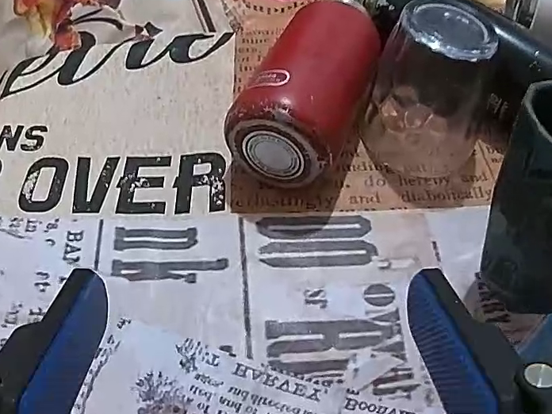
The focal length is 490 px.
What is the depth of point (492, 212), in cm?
17.5
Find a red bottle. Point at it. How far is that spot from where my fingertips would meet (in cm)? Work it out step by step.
Where the fingertips would meet: pixel (256, 277), depth ≈ 13.1 cm
Red bottle: pixel (289, 124), depth ≈ 22.1 cm
Forward = object depth − fingertip depth = 22.1 − 13.1 = 9.0 cm
Right of the fingertips ≈ 1.5 cm
Down from the fingertips ≈ -4.7 cm
Straight-line distance = √(forward² + right² + down²) = √(9.0² + 1.5² + (-4.7)²) = 10.3 cm
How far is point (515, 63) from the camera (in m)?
0.263
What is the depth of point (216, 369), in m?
0.196
